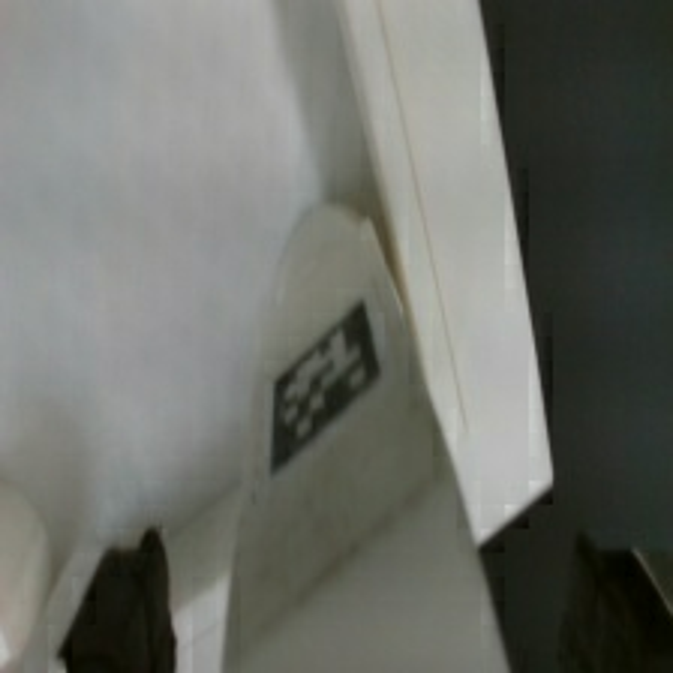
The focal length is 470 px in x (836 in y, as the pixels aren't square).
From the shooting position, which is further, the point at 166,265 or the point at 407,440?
the point at 166,265

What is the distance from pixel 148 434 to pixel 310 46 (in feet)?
0.267

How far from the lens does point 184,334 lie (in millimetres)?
141

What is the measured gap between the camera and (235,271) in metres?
0.139

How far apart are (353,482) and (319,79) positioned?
85 mm

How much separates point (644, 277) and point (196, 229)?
14.2 centimetres

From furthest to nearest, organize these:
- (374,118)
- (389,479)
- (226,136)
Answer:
(226,136), (374,118), (389,479)

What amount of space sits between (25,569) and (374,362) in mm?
122

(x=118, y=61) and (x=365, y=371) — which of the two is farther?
(x=118, y=61)

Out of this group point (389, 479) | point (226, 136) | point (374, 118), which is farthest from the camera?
point (226, 136)

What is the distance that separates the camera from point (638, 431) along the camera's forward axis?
0.167m

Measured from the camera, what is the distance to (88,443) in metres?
0.145

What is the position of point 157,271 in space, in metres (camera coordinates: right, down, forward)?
(-0.053, -0.010, 0.137)

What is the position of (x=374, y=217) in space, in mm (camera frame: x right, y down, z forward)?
(10, -19, 140)

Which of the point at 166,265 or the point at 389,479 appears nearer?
the point at 389,479

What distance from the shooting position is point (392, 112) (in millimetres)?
110

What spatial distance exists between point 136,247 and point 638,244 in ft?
0.507

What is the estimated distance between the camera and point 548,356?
15.7 cm

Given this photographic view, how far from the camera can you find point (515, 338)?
0.126 metres

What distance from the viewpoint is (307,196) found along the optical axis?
5.39 inches

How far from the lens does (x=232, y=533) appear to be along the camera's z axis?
136mm

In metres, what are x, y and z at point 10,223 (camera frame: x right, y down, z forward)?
(-0.090, -0.016, 0.130)

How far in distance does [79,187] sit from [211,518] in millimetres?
65
